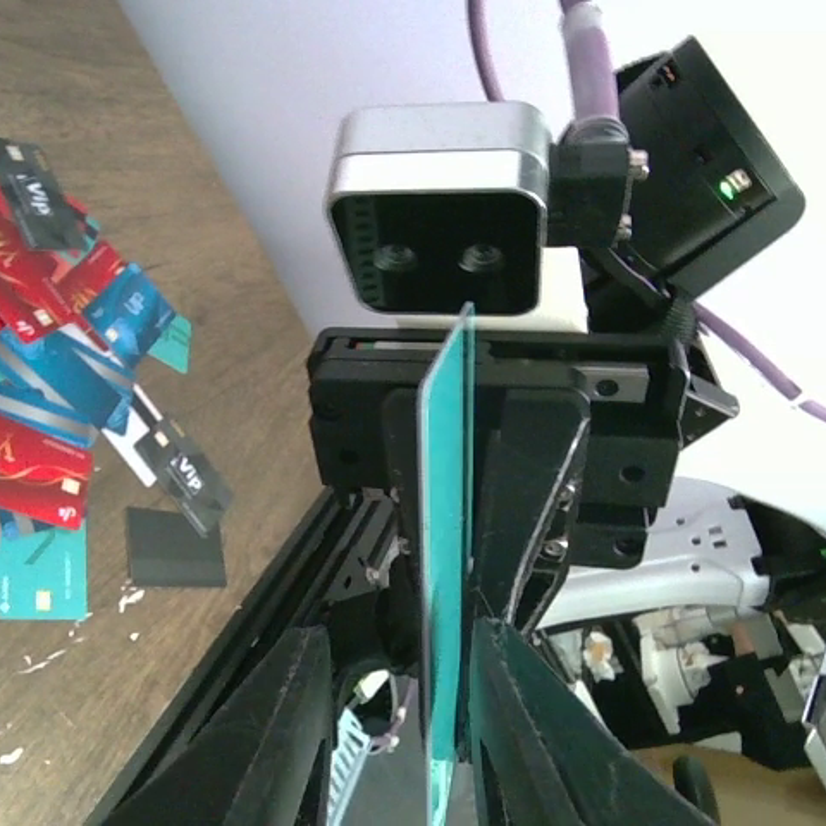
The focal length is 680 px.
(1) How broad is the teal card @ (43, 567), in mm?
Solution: My estimate is 48 millimetres.
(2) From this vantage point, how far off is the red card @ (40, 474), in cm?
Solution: Around 39.5 centimetres.
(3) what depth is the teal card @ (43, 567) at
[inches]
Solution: Somewhere near 14.9 inches.
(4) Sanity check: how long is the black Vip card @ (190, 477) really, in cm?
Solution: It's 8.6 centimetres long.
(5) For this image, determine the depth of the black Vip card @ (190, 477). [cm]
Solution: The black Vip card @ (190, 477) sits about 50.4 centimetres away.
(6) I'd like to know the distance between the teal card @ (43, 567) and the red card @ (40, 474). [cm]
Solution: ~5.5 centimetres
